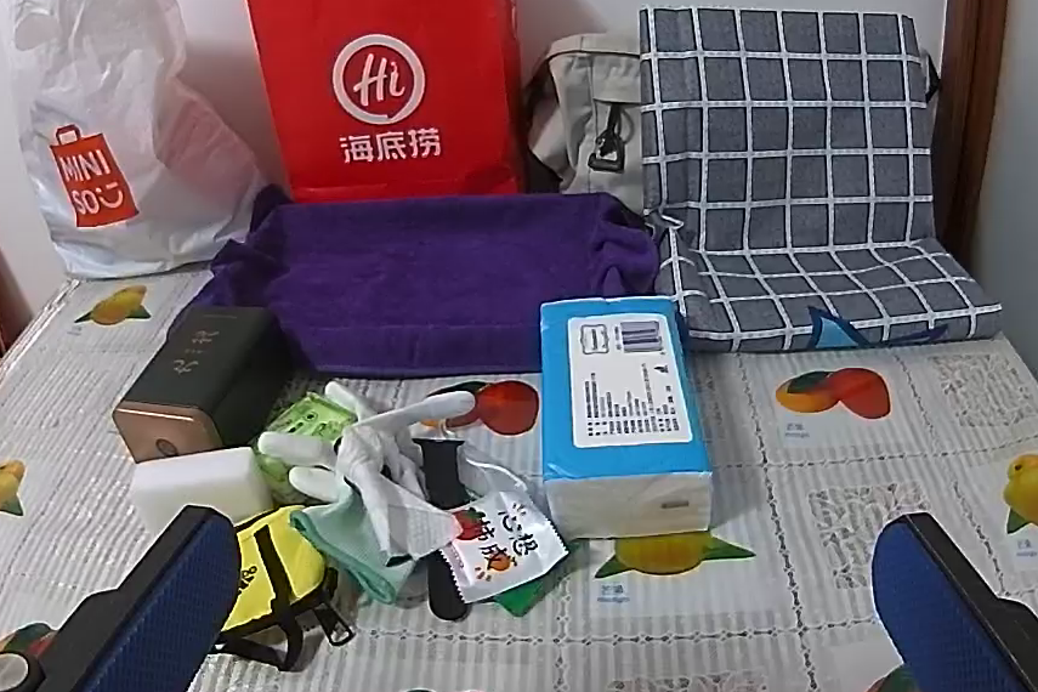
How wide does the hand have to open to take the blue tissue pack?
I'd put it at 0.089 meters.

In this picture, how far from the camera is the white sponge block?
It's about 0.398 meters away.

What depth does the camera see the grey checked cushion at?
I'd estimate 0.620 meters.

